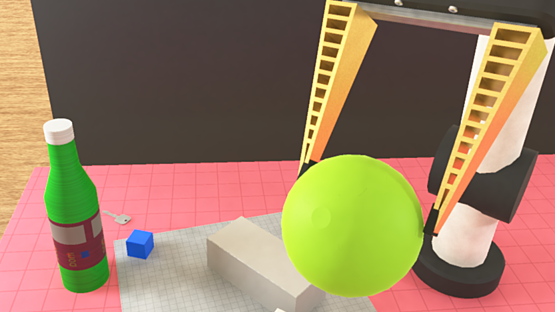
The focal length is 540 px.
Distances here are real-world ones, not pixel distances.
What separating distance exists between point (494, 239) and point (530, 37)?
62.1 centimetres

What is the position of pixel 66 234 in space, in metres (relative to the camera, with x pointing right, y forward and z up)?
(-0.251, 0.641, -0.093)

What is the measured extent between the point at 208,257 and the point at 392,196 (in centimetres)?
48.7

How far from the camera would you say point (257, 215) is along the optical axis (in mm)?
849

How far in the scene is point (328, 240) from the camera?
0.282 metres

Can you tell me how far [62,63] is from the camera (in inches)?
40.57

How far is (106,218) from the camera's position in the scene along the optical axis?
2.703 ft

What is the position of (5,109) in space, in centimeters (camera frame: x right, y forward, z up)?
(-126.1, 249.2, 21.8)

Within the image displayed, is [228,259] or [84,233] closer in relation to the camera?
[84,233]

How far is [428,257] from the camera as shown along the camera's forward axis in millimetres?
732

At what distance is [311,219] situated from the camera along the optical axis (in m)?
0.288

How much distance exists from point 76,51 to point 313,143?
815mm

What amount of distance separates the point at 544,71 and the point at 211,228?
0.497m

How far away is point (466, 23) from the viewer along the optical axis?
30.4 centimetres

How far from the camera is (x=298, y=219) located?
29.5 cm

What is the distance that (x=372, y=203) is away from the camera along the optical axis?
0.917 feet

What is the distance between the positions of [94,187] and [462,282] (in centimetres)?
48.2

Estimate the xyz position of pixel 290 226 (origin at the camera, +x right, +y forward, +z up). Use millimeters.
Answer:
(7, 300, -39)

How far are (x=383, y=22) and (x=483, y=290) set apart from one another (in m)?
0.572

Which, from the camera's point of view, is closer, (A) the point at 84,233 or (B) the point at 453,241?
(A) the point at 84,233
